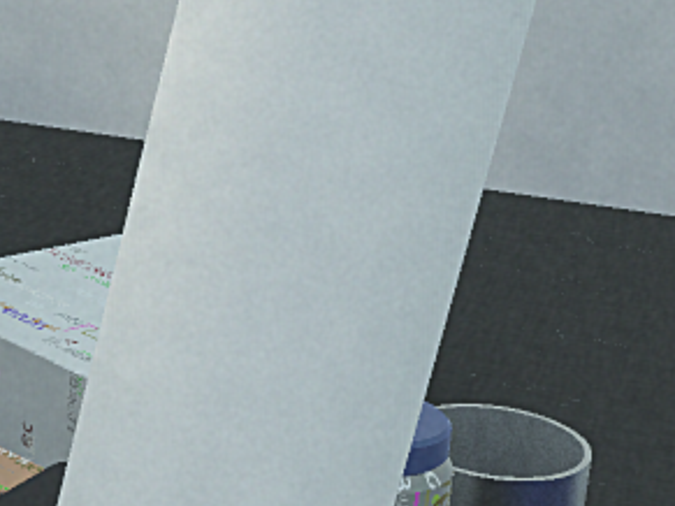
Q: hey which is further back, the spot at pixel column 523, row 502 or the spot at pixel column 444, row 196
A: the spot at pixel column 523, row 502
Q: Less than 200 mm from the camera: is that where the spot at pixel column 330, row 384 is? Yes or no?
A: no
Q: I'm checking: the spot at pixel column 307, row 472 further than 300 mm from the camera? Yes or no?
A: yes
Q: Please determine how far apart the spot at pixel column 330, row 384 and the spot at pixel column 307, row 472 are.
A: 19 mm
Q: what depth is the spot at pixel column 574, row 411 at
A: 1069 mm
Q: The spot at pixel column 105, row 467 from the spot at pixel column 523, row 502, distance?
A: 422 mm
